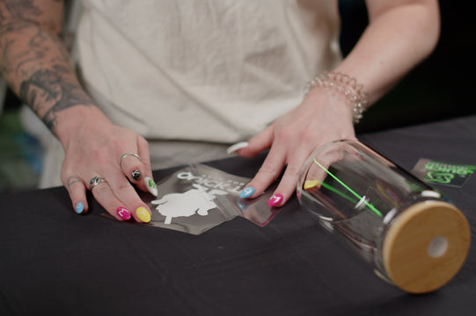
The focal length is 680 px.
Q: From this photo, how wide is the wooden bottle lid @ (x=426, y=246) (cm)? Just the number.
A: 6.7
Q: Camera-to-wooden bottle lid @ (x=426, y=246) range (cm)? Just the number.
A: 46.7
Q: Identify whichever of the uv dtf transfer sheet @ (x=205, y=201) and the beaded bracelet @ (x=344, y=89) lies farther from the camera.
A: beaded bracelet
